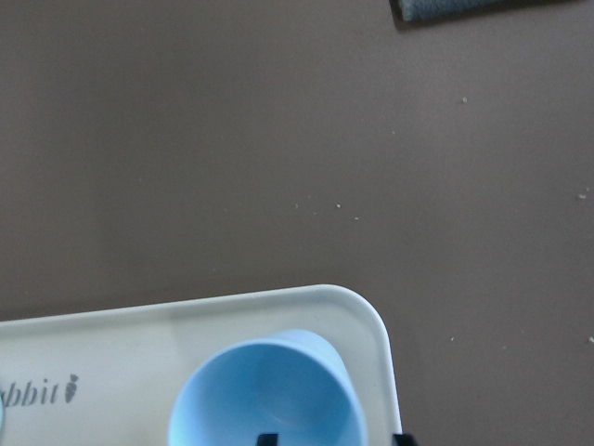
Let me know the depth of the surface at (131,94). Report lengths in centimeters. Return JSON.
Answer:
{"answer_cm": 28.2}
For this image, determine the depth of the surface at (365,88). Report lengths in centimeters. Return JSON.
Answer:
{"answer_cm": 26.1}
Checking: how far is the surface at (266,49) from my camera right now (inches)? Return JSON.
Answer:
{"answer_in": 10.7}
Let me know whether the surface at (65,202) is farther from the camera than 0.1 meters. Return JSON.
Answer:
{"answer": true}
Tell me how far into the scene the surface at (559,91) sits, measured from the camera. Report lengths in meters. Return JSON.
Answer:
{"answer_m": 0.245}
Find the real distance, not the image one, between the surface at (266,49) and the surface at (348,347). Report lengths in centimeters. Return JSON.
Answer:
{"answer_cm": 19.0}
